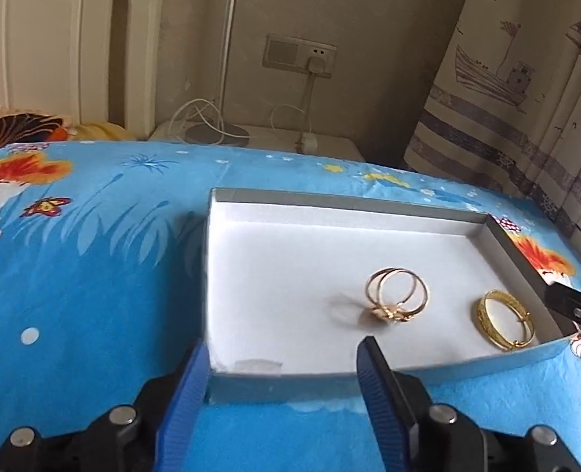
lens-to-spot at 46,55 distance ... 65.7 centimetres
nearer item, the spot at 472,120 vs the spot at 413,330 ... the spot at 413,330
closer: the spot at 17,399 or the spot at 538,65 ... the spot at 17,399
the spot at 148,248 range from camera ... 25.7 centimetres
line length the spot at 287,207 to the spot at 413,330 ... 14.2 centimetres
the spot at 287,207 depth from viewpoint ... 30.0 centimetres
